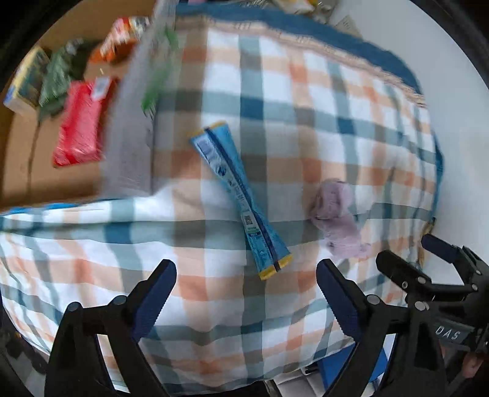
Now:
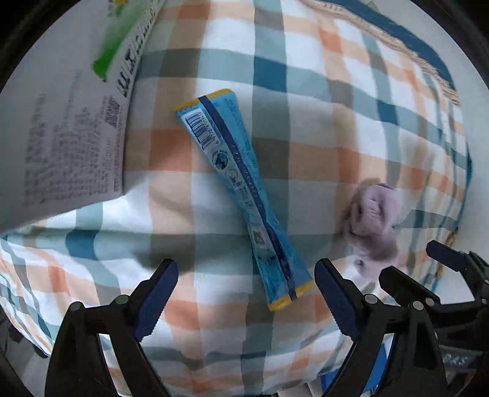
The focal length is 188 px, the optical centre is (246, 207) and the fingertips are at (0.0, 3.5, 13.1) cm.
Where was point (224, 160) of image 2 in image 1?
[224, 170]
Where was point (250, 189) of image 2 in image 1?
[241, 188]
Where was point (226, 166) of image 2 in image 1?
[224, 174]
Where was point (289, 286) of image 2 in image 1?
[273, 258]
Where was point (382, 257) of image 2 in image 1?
[345, 236]
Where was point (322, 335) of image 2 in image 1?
[311, 311]
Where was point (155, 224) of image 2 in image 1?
[176, 214]
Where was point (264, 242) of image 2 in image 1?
[252, 222]
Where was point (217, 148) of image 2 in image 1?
[218, 162]
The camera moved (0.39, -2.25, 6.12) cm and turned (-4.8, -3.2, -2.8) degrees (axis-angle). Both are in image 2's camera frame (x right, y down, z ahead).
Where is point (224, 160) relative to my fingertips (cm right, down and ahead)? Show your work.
Match in image 1: (224, 170)
Lens distortion: too large to triangulate
Depth by eye ≈ 11.7 cm
Right of the camera = (x − centre x) × depth / focal length = (224 − 246) × 11.7 / 188 = -1.4 cm
Down from the camera = (y − centre y) × depth / focal length = (160 − 207) × 11.7 / 188 = -2.9 cm
From the fingertips = (right, down, depth) − fingertips = (-1.4, -2.9, 11.7) − (0.0, 3.5, 13.1) = (-1.4, -6.4, -1.4) cm
Between the fingers? no
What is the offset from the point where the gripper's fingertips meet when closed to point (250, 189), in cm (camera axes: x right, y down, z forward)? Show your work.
Match in image 1: (241, 188)
Lens distortion: small
Corrected for the turn = (241, 188) rotated by (4.8, 3.2, 2.8) degrees = (253, 172)
Shift in y = 172 − 189 = -17 px
Pixels from centre = 172 − 207 = -35 px
Depth = (focal length × move down − pixels from centre × move ahead) / shift = (188 × (-2.25) − (-35) × 6.12) / (-17) = (-423 − (-214.2)) / (-17) = -208.8 / (-17) = 12.3 cm
Right of the camera = (x − centre x) × depth / focal length = (250 − 246) × 12.3 / 188 = 0.3 cm
Down from the camera = (y − centre y) × depth / focal length = (189 − 207) × 12.3 / 188 = -1.2 cm
From the fingertips = (right, down, depth) − fingertips = (0.3, -1.2, 12.3) − (0.0, 3.5, 13.1) = (0.3, -4.7, -0.8) cm
Between the fingers? no
